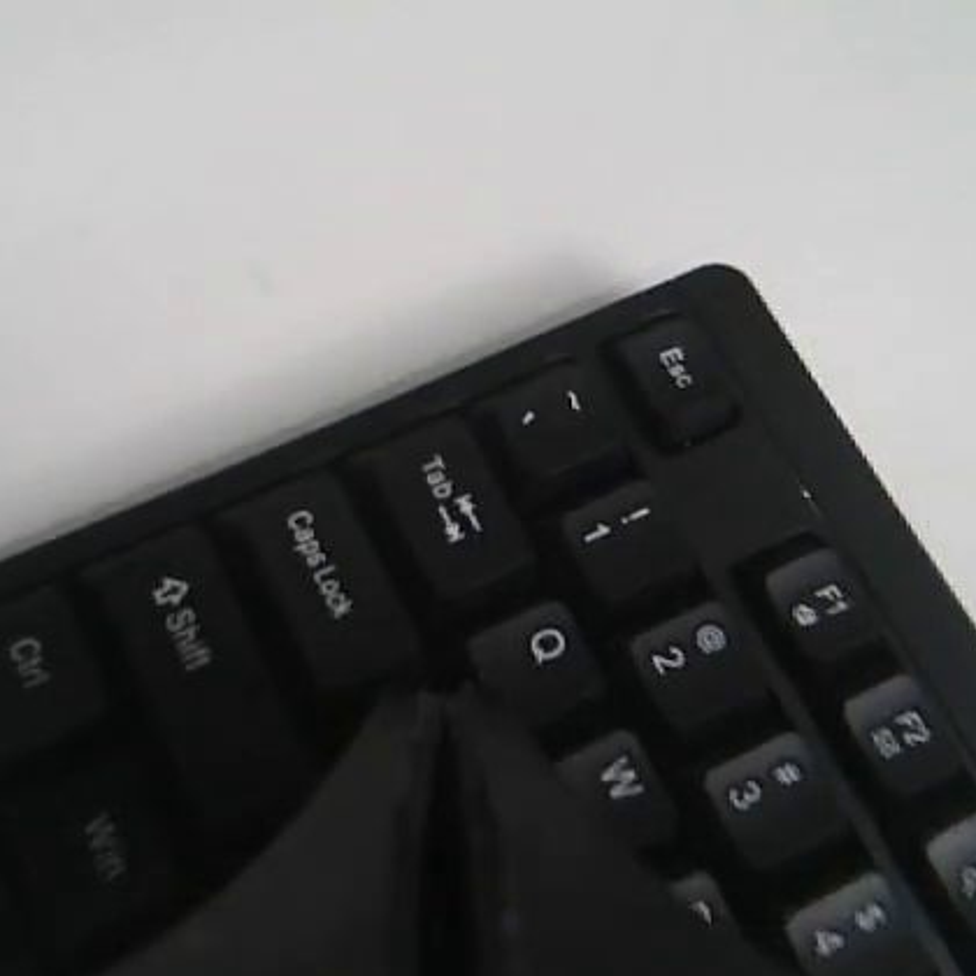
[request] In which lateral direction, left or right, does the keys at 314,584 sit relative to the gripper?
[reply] left
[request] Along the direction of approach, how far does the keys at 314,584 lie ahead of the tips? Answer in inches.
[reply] about 1.3 inches
